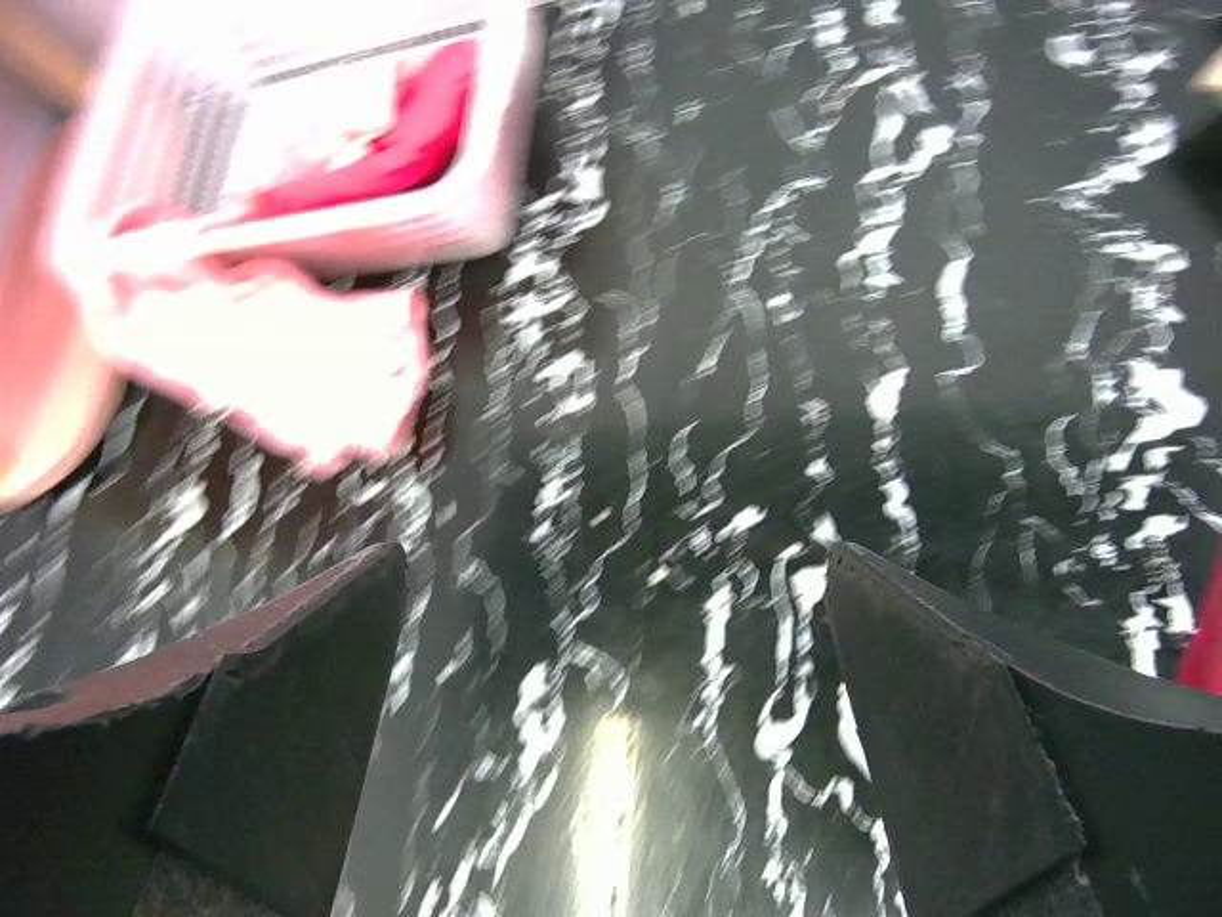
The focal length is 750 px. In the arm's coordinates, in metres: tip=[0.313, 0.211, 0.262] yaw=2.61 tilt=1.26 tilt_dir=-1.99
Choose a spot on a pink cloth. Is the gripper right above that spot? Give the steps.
Pink cloth: at (312, 371)
Where the gripper would land: (789, 678)
Gap right in the picture ≈ -0.271 m
Gap up in the picture ≈ 0.190 m
Picture right, in the arm's axes = (cos(yaw), sin(yaw)) = (cos(2.61), sin(2.61)) = (-0.862, 0.507)
Picture up, in the arm's axes = (-sin(yaw), cos(yaw)) = (-0.507, -0.862)
Move = gap right × picture right + gap up × picture up = -0.271 × (-0.862, 0.507) + 0.190 × (-0.507, -0.862) = (0.137, -0.301) m
Goal = tip + move = (0.313, 0.211) + (0.137, -0.301) = (0.450, -0.090) m
Distance to move = √(0.137² + (-0.301)²) = 0.331 m
Lined up (within 0.02 m)? 0.331 ≥ 0.02, so no
